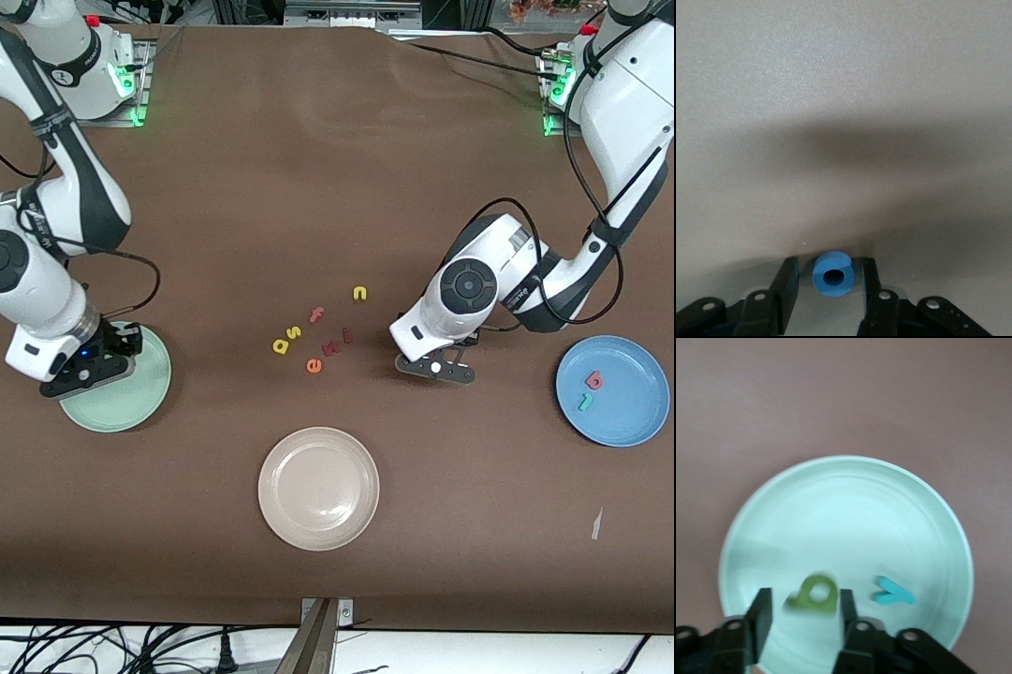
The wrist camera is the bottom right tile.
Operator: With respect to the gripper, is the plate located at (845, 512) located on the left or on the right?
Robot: Right.
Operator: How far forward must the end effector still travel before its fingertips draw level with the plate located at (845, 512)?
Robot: 7.5 cm.
